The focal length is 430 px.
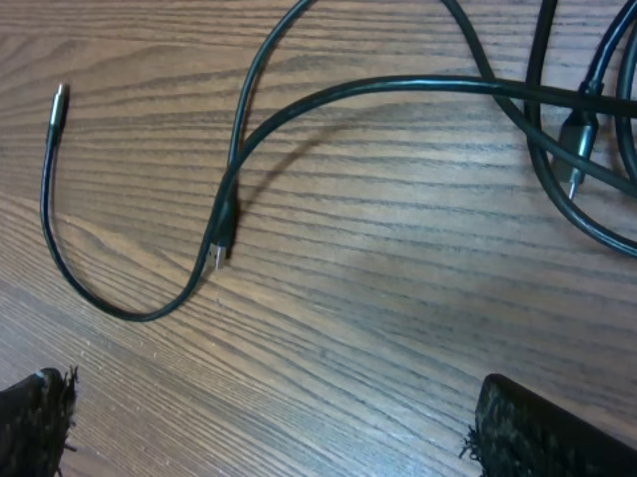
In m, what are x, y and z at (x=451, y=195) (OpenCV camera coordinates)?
(0.056, -0.018, 0.186)

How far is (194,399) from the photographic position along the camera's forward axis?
0.829ft

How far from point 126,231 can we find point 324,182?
140 mm

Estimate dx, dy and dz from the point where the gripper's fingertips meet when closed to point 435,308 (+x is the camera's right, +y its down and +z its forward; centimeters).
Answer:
(5.9, -0.4, 9.7)

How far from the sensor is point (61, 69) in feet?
0.927

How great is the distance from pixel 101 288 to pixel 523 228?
254 mm

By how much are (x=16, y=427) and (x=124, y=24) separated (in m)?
0.260

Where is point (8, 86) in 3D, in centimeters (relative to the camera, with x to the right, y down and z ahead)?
(-23.9, -11.8, 30.9)

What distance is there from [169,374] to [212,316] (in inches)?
2.14

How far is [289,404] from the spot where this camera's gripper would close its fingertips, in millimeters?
142

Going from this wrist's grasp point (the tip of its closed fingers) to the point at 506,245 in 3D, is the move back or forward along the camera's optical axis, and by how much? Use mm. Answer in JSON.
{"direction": "forward", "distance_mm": 85}

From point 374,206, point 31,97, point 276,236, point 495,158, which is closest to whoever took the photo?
point 495,158

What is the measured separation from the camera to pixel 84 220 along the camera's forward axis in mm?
283

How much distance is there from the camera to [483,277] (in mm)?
184

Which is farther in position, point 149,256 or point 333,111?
point 149,256

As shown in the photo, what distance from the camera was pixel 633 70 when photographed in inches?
6.18

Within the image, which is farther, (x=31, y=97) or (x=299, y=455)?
(x=31, y=97)

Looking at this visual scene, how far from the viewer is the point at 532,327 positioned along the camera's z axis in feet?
0.582

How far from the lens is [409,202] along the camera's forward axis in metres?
0.193

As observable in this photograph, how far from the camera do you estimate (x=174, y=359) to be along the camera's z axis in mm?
257

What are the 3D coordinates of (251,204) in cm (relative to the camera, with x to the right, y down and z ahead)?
(-3.6, -1.8, 22.7)

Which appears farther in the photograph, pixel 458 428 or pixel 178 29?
pixel 178 29

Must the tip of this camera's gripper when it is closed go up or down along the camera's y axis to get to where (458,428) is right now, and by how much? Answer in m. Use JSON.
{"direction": "down", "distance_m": 0.048}

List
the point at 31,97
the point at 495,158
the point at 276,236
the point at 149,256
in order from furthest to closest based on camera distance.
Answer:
the point at 31,97
the point at 149,256
the point at 276,236
the point at 495,158

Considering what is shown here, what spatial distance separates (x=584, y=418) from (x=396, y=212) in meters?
0.107

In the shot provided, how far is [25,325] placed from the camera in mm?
321

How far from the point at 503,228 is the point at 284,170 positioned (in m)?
0.104
